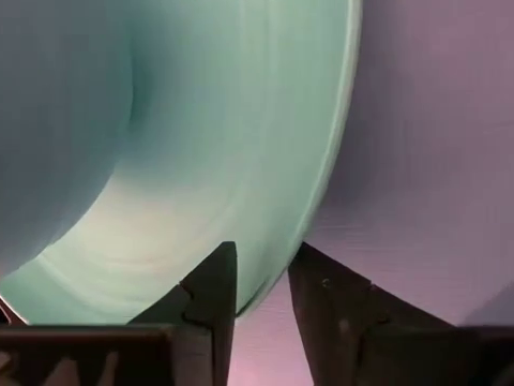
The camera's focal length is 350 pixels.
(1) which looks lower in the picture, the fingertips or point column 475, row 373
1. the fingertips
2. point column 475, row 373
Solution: 2
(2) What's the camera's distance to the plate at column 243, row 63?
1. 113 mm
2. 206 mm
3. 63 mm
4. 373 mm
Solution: 1
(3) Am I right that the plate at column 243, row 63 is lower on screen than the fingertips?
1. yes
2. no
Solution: 2
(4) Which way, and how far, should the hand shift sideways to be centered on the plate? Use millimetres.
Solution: Left by 5 mm.
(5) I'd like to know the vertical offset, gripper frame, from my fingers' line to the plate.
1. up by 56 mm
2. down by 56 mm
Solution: 1
